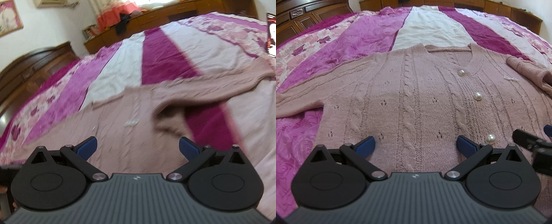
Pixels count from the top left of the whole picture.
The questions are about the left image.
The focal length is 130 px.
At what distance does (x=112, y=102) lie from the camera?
0.405m

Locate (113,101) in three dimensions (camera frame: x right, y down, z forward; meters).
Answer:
(-0.077, -0.019, 0.406)

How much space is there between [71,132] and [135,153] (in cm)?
25.3

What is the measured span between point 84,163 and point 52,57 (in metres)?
1.969

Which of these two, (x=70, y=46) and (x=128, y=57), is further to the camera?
(x=70, y=46)

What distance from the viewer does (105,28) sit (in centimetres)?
217.0

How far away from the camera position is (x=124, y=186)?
1.94 inches

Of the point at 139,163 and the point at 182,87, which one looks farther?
the point at 182,87

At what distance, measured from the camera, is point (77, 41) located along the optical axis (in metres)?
2.112

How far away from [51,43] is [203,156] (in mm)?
2234

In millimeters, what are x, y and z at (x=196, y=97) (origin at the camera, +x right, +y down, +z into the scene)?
(108, -20, 222)

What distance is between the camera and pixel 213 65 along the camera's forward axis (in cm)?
29.7

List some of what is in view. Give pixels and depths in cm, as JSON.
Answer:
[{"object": "dark wooden headboard", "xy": [34, 69], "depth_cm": 114.1}, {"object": "cardigan", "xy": [134, 137], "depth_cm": 23.1}, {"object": "bedspread", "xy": [162, 57], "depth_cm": 49.8}]

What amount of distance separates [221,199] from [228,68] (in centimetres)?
33.6

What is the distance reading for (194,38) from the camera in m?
0.507

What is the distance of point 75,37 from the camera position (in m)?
2.075

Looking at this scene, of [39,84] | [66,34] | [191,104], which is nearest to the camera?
[191,104]

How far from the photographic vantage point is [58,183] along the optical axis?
1.72 inches
